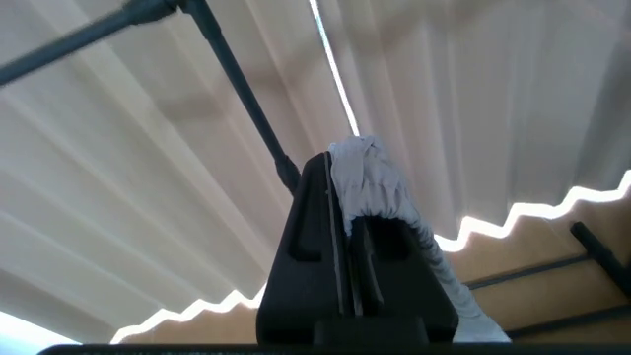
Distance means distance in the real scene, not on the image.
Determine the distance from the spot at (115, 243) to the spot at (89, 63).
22.4 inches

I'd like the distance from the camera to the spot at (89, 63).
23.8 inches

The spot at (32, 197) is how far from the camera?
31.8 inches

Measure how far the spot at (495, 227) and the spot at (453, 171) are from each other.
15.0 inches

